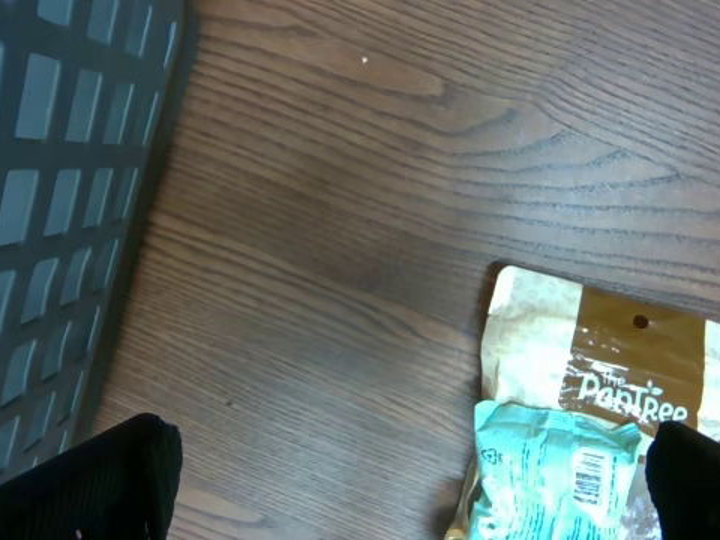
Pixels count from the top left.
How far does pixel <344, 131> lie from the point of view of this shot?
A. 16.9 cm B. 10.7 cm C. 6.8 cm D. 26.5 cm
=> D.
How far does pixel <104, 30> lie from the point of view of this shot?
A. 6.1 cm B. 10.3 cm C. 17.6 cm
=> C.
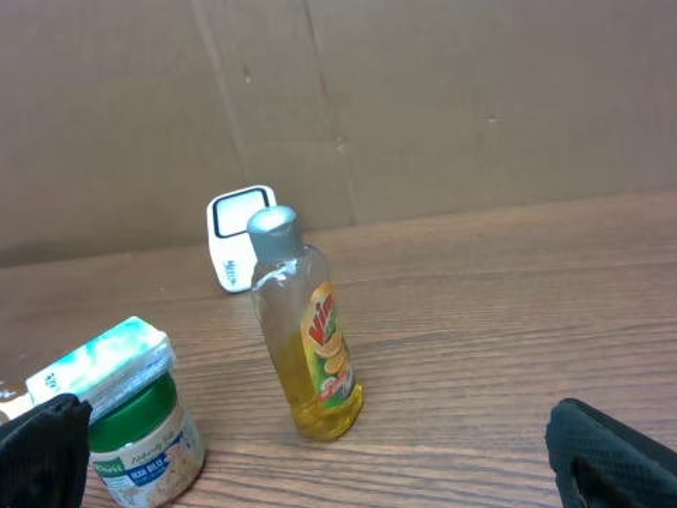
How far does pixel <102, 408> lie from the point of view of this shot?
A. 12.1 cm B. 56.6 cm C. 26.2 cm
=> C.
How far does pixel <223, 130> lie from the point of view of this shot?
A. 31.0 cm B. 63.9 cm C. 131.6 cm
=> B.
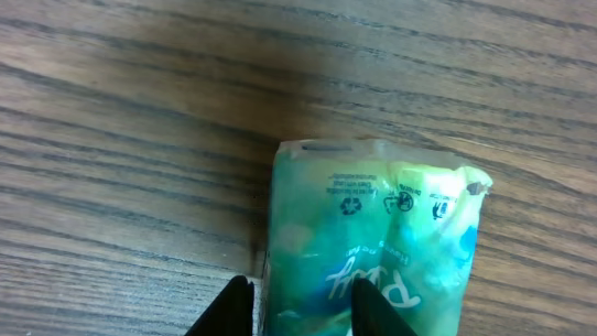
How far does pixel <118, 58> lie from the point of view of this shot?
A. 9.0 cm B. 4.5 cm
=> A.
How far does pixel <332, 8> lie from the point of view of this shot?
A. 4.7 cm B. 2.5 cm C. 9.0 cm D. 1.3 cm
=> C.
